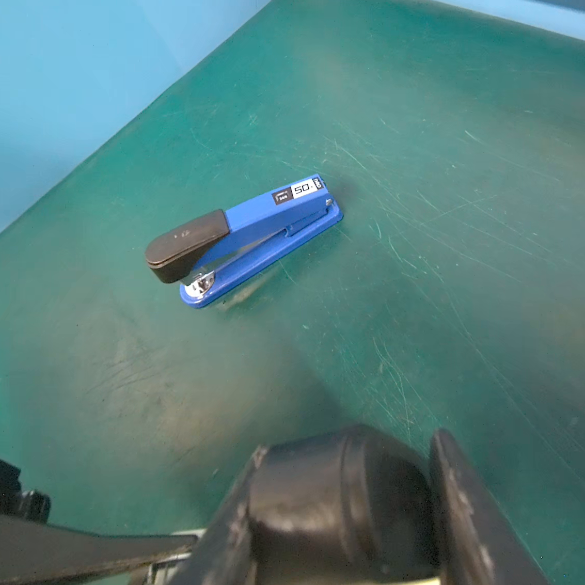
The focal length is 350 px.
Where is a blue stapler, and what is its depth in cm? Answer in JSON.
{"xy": [211, 253], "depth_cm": 26.5}
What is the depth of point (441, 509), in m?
0.082
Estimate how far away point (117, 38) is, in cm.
45.2
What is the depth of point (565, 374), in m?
0.203
